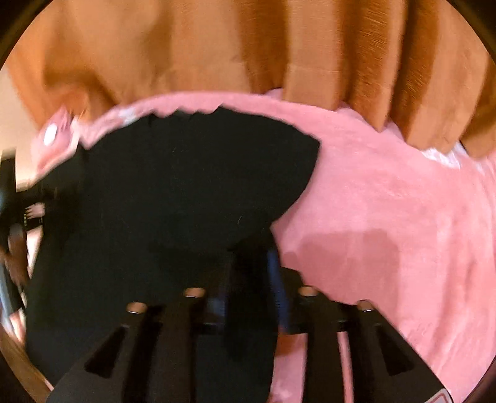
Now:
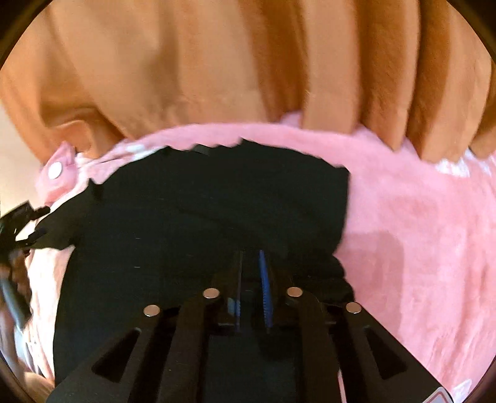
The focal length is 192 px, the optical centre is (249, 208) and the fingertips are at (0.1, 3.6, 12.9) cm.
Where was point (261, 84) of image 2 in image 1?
[246, 56]
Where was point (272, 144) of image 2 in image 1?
[249, 112]
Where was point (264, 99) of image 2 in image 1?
[248, 71]
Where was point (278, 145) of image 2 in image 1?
[255, 112]
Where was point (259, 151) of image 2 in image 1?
[237, 119]
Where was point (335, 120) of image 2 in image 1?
[317, 94]
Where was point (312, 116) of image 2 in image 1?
[293, 88]
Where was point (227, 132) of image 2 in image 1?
[210, 100]
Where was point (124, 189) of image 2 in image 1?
[111, 157]
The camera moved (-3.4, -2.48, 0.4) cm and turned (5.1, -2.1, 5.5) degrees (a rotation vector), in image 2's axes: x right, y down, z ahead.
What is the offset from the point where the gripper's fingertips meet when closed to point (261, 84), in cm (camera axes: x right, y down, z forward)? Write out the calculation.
Match in image 1: (246, 56)
Lens distortion: too large to triangulate
Depth ≈ 24.6 cm
Right of the camera ≈ 1.8 cm
Down from the camera ≈ -18.7 cm
Offset = (right, down, depth) − fingertips = (1.8, -18.7, 24.6) − (0.1, 3.6, 12.9) = (1.7, -22.3, 11.7) cm
Between the fingers? no
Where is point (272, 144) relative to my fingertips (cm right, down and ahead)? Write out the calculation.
Match in image 1: (249, 112)
Lens distortion: too large to triangulate
Depth ≈ 24.8 cm
Right of the camera ≈ 3.1 cm
Down from the camera ≈ -8.5 cm
Offset = (right, down, depth) − fingertips = (3.1, -8.5, 24.8) − (0.1, 3.6, 12.9) = (3.0, -12.1, 11.9) cm
Between the fingers? no
